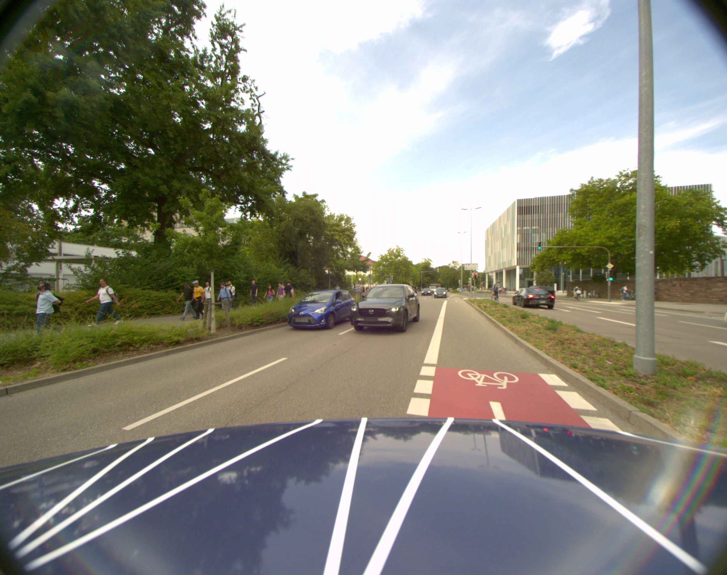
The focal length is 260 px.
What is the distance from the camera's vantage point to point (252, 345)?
7744 mm

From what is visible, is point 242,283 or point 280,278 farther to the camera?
point 280,278

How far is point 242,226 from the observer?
856 cm

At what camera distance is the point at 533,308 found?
17.7 meters

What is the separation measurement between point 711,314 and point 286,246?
3297 cm

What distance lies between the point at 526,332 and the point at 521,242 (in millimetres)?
81976

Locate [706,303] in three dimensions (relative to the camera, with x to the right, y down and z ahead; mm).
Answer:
(28483, 1112, 21302)

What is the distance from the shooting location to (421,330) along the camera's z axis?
9.54 metres

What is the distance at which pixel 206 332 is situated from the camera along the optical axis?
785cm

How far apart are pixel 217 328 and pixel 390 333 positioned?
20.0 ft

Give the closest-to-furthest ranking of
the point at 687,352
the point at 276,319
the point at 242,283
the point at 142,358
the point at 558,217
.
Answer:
the point at 142,358
the point at 687,352
the point at 276,319
the point at 242,283
the point at 558,217

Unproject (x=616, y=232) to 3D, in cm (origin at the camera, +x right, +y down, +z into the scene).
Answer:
(2734, -622, 2772)

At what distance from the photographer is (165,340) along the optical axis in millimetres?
6623

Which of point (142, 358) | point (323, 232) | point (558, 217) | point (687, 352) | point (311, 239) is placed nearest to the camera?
point (142, 358)

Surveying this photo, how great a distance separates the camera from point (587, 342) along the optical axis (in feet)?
22.8

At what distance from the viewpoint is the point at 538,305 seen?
1700 centimetres

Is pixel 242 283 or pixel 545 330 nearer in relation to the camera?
pixel 545 330

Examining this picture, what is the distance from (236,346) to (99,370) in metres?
2.85

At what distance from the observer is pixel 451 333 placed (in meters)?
8.91

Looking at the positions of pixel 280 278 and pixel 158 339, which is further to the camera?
pixel 280 278

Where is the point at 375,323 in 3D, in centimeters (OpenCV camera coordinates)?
(36, 110, 857)

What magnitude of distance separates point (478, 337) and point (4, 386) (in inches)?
418

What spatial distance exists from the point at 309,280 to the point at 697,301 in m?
34.5
